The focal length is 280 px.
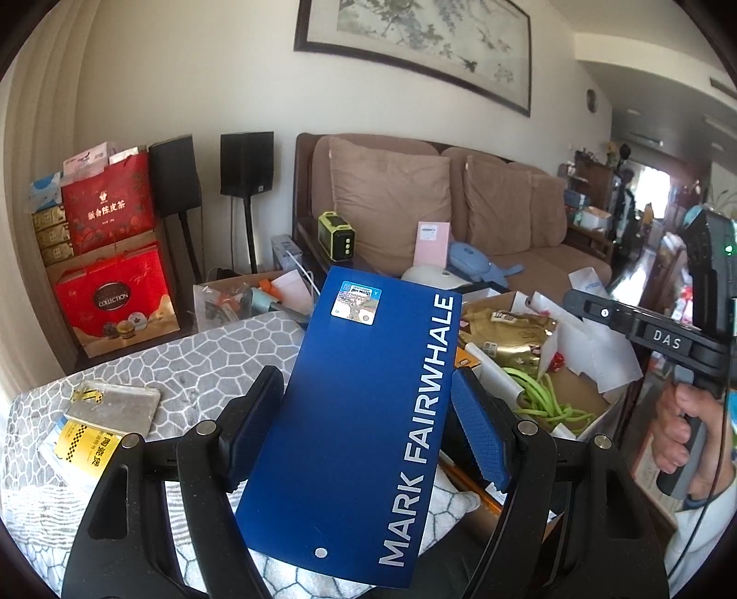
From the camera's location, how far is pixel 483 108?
1354mm

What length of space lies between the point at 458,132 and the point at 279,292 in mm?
1311

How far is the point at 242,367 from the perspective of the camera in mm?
346

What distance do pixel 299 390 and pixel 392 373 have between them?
0.129 ft

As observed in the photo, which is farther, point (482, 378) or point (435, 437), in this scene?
point (482, 378)

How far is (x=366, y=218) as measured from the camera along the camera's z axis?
3.096 ft

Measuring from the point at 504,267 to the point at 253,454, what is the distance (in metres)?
1.31

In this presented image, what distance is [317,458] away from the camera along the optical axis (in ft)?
0.31

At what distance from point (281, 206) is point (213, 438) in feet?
3.88

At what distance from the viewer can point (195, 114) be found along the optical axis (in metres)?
0.76

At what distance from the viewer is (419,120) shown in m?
1.23

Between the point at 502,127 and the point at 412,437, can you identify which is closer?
the point at 412,437

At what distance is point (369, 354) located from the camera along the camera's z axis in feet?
0.40

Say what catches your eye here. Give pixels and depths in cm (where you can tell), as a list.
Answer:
- yellow packet (88, 443)
- long blue box (364, 415): 10.6 cm
- green cord (544, 401)
- silver pouch (115, 406)
- pebble-patterned tablecloth (207, 350): 36.4 cm

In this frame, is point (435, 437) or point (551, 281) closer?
point (435, 437)

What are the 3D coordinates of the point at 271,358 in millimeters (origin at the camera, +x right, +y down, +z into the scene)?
(-130, 84, 368)

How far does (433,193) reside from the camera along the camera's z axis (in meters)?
1.08

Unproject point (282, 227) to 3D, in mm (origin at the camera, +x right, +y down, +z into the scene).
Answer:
(-360, -299, 1169)
